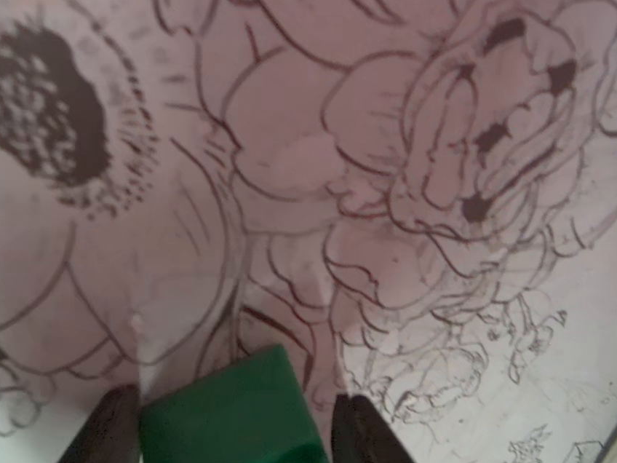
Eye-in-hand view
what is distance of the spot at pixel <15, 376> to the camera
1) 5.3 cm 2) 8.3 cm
2

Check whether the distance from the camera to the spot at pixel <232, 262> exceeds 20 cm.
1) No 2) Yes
1

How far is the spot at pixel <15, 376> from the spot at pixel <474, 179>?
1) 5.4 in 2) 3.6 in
2

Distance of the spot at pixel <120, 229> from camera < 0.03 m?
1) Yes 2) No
2

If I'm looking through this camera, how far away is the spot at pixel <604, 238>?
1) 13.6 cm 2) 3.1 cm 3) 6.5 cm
1

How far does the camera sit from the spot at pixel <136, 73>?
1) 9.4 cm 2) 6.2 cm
2

